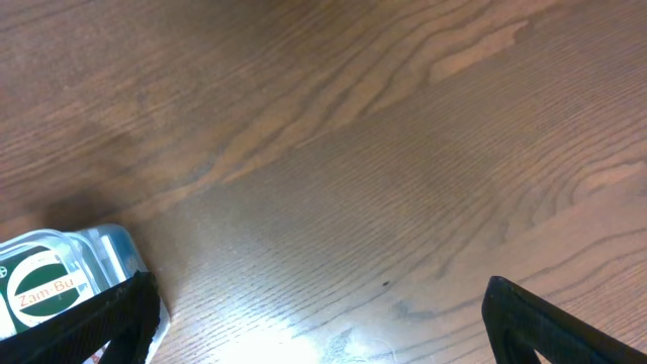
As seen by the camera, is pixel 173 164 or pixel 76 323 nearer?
pixel 76 323

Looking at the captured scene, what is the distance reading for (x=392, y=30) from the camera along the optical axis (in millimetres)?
314

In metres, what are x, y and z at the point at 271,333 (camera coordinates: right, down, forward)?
(-0.047, 0.145, 0.312)

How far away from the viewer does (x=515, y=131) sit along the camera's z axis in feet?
1.094

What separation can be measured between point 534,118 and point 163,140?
365mm

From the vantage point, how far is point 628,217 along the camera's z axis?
13.90 inches

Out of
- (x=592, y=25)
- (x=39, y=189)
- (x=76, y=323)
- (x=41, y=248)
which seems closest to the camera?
(x=76, y=323)

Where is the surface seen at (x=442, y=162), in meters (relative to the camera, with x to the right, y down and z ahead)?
(0.121, -0.018, 0.325)

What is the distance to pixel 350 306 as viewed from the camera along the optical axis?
0.320 meters

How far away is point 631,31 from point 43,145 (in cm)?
58.6

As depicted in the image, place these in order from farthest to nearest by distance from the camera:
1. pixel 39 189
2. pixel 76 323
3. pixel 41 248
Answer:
pixel 39 189 → pixel 41 248 → pixel 76 323

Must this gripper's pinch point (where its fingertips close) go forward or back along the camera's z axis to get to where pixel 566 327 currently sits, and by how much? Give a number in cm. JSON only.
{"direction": "back", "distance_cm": 2.9}

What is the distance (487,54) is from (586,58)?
112 millimetres

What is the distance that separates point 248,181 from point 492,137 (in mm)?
247

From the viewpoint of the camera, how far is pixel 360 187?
0.316 metres

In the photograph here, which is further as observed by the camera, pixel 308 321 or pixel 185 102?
pixel 308 321

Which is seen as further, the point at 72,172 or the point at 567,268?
the point at 567,268

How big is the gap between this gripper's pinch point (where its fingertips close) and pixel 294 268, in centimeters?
22.4

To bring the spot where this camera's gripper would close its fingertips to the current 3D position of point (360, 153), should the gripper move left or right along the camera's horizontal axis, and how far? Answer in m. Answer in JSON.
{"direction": "right", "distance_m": 0.038}

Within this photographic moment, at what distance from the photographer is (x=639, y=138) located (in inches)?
13.80

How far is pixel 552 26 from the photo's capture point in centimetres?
33.4

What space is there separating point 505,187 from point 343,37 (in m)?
0.222

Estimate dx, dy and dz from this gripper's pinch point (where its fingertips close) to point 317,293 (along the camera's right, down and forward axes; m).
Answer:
(-0.002, 0.074, 0.221)

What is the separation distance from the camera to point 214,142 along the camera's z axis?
0.299 metres

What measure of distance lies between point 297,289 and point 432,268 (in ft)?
0.445

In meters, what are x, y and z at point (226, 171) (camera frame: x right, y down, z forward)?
(-0.086, -0.009, 0.301)

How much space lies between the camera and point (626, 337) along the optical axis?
35.8 cm
